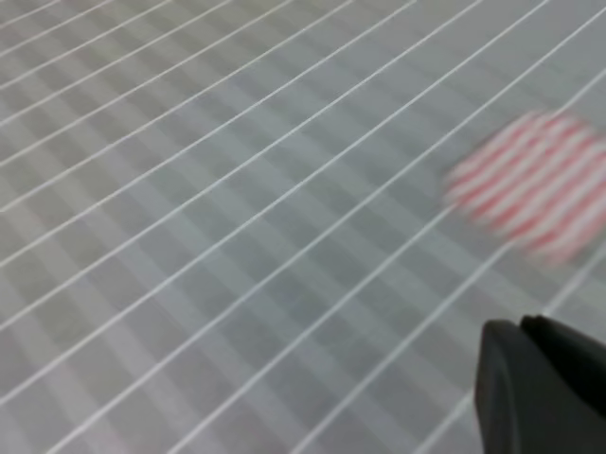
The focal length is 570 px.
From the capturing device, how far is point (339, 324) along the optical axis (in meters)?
0.312

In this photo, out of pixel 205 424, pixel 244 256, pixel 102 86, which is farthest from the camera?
pixel 102 86

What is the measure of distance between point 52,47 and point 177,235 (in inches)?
9.24

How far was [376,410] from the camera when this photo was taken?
282 mm

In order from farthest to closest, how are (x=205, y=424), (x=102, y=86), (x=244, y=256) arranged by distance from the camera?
1. (x=102, y=86)
2. (x=244, y=256)
3. (x=205, y=424)

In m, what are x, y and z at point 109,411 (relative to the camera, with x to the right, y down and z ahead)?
(-0.090, 0.083, 0.285)

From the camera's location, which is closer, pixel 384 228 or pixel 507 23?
pixel 384 228

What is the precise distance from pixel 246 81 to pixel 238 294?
7.64 inches

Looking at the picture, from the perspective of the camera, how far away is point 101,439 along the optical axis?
0.906 feet

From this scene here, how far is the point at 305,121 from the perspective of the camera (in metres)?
0.414

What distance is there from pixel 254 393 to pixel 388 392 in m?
0.067

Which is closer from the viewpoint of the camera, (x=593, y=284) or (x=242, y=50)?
(x=593, y=284)

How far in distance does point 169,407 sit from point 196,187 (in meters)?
0.149

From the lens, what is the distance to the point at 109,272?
13.25 inches

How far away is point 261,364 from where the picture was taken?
0.298m

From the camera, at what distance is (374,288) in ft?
1.069

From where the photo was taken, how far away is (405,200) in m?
0.366

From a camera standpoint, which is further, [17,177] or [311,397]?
[17,177]

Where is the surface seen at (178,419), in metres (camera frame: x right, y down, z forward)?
(-0.055, 0.085, 0.281)

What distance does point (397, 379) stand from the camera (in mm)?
292

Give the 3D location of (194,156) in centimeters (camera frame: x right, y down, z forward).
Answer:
(-6.7, -6.0, 39.5)

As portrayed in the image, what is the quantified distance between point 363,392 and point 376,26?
0.326m

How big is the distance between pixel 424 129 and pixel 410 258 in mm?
115
